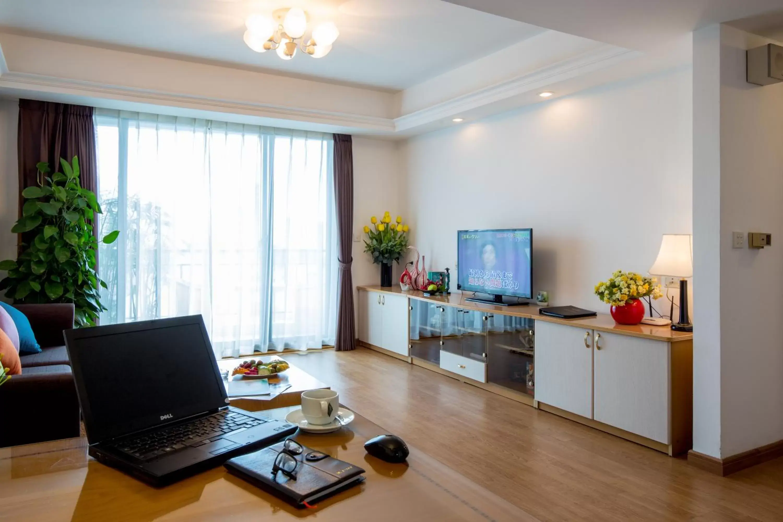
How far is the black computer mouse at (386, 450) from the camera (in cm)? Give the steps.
Endpoints: (365, 442), (406, 460)
Physical span: about 9.3 cm
Span in pixels = sqrt((406 - 365)^2 + (460 - 442)^2) = 45 px
Focal length: about 550 px
Depth = focal length * physical span / span in pixels = 550 * 9.3 / 45 = 113.7 cm
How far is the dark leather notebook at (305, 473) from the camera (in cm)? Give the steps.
Endpoints: (225, 463), (364, 478)
Physical span: about 25.9 cm
Span in pixels = sqrt((364 - 225)^2 + (478 - 463)^2) = 140 px
Depth = focal length * physical span / span in pixels = 550 * 25.9 / 140 = 101.8 cm
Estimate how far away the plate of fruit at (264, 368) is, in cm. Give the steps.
Endpoints: (233, 369), (289, 367)
Physical span: about 31.9 cm
Span in pixels = sqrt((289 - 233)^2 + (369 - 367)^2) = 56 px
Depth = focal length * physical span / span in pixels = 550 * 31.9 / 56 = 313.3 cm
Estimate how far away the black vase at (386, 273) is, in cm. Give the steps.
Endpoints: (386, 263), (386, 287)
Physical span: about 28.0 cm
Span in pixels = 287 - 263 = 24 px
Depth = focal length * physical span / span in pixels = 550 * 28.0 / 24 = 641.7 cm
